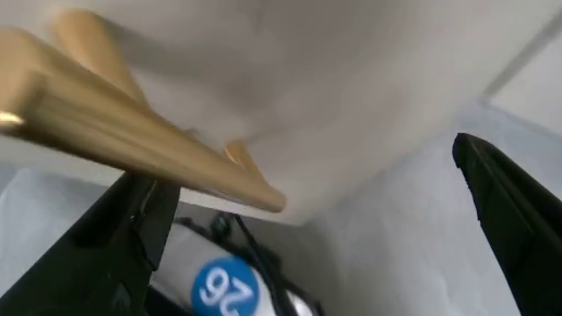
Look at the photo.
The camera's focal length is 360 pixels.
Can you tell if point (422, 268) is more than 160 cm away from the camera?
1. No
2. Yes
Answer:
1
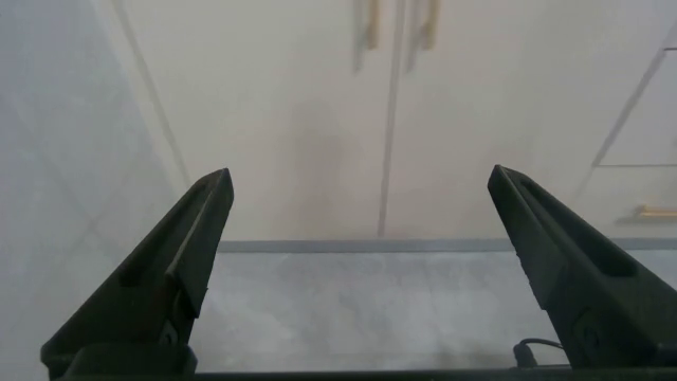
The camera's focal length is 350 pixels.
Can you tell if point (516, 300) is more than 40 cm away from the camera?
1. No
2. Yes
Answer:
2
